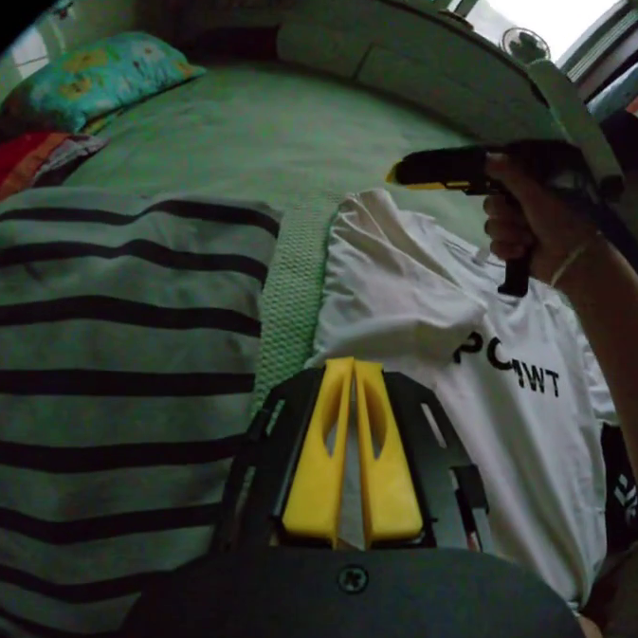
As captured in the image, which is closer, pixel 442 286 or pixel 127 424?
pixel 127 424

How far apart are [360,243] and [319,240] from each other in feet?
0.21

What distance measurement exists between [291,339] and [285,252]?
0.452 ft

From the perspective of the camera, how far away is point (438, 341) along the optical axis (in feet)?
1.18

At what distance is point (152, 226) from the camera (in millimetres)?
188

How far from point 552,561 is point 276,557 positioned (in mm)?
576

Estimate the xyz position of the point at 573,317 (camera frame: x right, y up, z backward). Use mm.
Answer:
(636, 45, -488)

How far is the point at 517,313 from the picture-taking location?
46.1 cm

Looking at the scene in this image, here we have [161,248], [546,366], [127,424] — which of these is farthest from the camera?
[546,366]

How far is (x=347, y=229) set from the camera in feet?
1.33

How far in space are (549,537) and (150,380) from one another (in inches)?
23.95

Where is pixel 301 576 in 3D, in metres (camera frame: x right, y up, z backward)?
(-0.006, -0.051, -0.037)

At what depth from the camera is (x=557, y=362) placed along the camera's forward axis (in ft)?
1.39

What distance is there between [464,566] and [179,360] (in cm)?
18.9

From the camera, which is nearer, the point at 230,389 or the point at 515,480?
the point at 230,389

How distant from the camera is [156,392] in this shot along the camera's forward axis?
15.9 cm

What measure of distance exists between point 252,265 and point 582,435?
26.22 inches

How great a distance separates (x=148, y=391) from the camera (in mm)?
156

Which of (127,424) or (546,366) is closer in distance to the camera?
(127,424)

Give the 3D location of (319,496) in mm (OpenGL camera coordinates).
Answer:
(-1, -47, -61)

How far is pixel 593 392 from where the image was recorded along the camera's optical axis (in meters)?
0.38

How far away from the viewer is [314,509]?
5.8 centimetres

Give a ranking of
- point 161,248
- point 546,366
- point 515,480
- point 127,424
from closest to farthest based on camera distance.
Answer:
1. point 127,424
2. point 161,248
3. point 515,480
4. point 546,366
